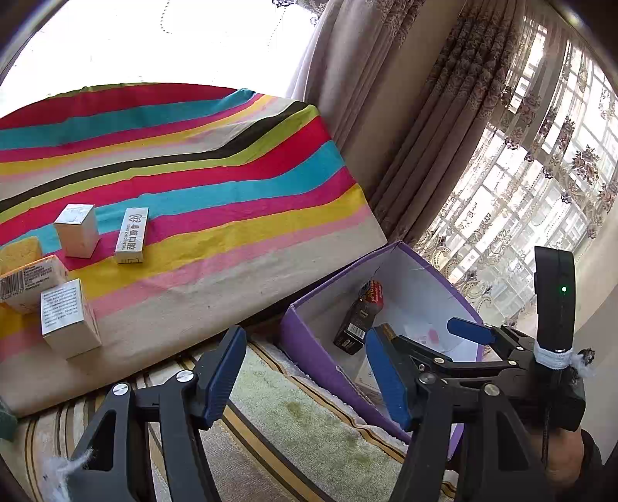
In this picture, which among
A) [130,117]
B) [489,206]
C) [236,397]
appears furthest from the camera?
[489,206]

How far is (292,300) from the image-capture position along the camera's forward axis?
0.254 meters

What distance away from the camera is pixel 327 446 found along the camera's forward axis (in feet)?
0.363

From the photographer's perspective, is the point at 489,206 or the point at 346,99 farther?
the point at 489,206

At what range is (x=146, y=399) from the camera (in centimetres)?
6.1

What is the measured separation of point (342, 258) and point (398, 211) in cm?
77.0

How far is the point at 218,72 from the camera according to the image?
1.548 feet

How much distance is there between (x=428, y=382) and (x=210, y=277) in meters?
0.206

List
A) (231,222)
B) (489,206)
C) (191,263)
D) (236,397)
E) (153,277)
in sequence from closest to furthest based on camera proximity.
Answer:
(236,397) < (153,277) < (191,263) < (231,222) < (489,206)

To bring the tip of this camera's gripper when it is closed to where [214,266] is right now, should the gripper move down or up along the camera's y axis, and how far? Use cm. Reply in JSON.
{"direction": "up", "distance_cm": 3.5}

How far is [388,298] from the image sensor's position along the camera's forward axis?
46.7cm

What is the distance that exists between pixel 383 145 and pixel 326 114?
0.511 metres

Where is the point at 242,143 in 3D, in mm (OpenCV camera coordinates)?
(-136, -268, 457)

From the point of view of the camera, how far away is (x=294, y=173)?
44.9 centimetres

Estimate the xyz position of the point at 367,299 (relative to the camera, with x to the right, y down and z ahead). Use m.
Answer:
(0.105, 0.056, 0.389)

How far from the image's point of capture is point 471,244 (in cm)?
88.3

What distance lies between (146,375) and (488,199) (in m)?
1.198

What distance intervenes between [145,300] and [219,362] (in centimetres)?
13.7

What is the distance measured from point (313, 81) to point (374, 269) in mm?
454

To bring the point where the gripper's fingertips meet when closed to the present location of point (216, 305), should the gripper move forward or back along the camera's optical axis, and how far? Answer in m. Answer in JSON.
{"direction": "forward", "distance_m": 0.070}

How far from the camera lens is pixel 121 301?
160 millimetres

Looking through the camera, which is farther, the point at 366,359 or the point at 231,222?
the point at 366,359

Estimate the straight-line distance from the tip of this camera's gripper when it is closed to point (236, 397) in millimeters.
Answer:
67

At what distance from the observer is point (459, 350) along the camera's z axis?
0.364 meters

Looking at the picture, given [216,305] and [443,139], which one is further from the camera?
[443,139]

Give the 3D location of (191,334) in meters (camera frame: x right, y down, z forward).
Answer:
(-0.093, 0.055, 0.173)

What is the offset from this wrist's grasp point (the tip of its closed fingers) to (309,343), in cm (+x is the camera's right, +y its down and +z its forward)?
(0.5, 3.4, 7.7)
